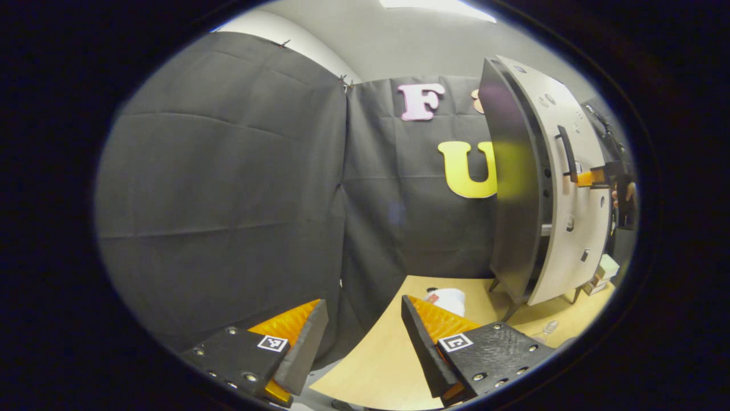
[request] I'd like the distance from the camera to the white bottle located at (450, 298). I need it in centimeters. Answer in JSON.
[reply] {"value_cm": 47.1}
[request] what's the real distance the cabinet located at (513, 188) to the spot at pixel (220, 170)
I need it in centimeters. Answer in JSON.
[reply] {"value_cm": 99.7}
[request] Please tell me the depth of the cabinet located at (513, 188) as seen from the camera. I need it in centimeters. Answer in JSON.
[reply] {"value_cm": 45.7}
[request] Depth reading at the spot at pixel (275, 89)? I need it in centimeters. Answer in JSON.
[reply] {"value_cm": 61.5}
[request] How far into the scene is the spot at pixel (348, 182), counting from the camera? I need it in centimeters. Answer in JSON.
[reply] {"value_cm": 107.1}
